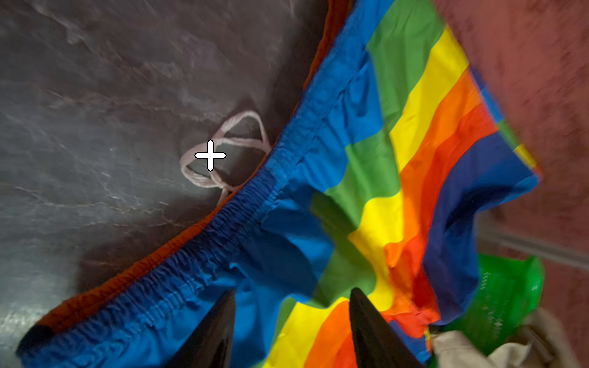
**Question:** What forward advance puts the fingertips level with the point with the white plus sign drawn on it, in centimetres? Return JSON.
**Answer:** {"value_cm": 8.1}

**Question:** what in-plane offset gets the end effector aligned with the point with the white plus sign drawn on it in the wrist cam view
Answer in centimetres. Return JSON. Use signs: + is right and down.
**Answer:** {"right_cm": -5.7, "down_cm": -3.7}

